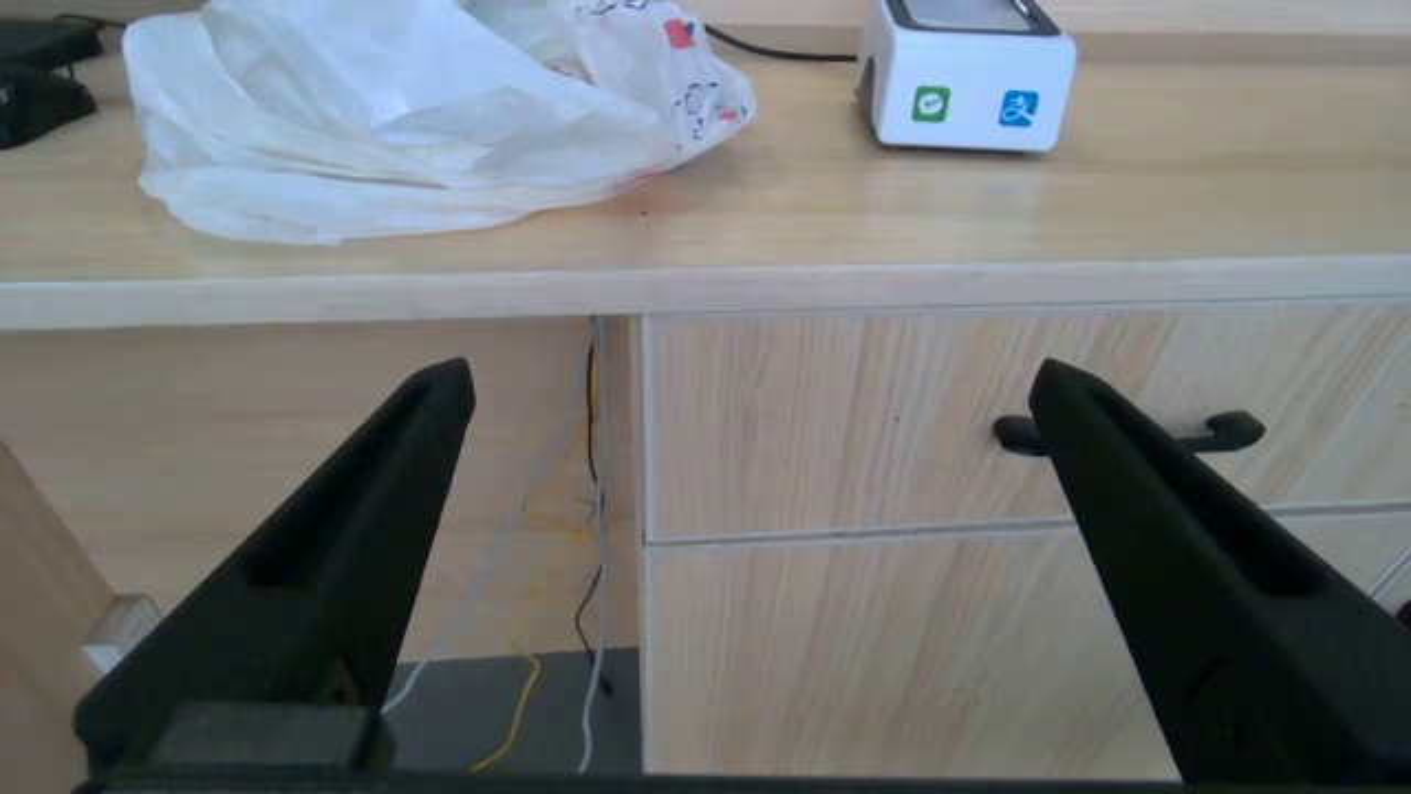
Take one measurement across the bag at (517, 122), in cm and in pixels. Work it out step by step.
Real size ~ 28.0 cm
Edge pixels: (137, 122), (746, 122)
Size in the image = 746 - 137 = 609 px
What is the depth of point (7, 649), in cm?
86.2
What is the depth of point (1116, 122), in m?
0.433
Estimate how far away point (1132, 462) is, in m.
0.099
